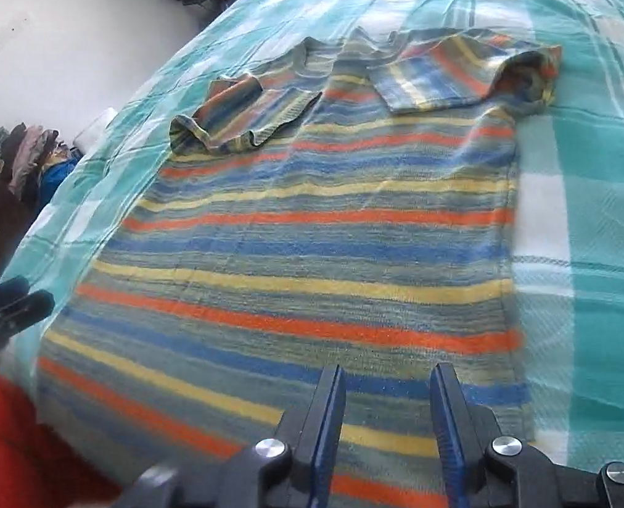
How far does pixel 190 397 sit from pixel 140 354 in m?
0.06

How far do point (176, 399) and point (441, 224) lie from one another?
0.19 m

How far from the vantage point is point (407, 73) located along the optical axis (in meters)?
0.34

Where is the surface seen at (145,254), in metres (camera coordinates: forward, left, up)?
(0.313, 0.148, 0.001)

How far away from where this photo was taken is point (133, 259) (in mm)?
317

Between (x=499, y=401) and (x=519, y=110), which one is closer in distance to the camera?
(x=499, y=401)

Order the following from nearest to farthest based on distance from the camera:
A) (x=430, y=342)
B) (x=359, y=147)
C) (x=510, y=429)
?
(x=510, y=429)
(x=430, y=342)
(x=359, y=147)

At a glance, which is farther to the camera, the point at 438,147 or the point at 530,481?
the point at 438,147

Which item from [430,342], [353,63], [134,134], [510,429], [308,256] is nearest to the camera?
[510,429]

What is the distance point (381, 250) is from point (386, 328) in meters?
0.05

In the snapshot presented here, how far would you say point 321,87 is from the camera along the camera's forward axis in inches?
15.34

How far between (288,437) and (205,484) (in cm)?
2.3

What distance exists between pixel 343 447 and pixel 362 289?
8.5 cm

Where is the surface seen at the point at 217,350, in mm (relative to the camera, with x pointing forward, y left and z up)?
(214, 57, -55)

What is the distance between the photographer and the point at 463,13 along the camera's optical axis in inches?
16.03

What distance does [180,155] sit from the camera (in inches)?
16.65

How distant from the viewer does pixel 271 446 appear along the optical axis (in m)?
0.07

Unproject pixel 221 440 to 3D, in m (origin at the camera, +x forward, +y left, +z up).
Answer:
(0.179, 0.051, -0.095)

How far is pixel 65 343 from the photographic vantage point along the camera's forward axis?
27.6 cm

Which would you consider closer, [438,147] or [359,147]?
[438,147]

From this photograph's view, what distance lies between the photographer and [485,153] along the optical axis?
0.23 meters

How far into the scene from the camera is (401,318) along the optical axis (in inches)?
7.40

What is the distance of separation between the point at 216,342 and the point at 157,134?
0.41m
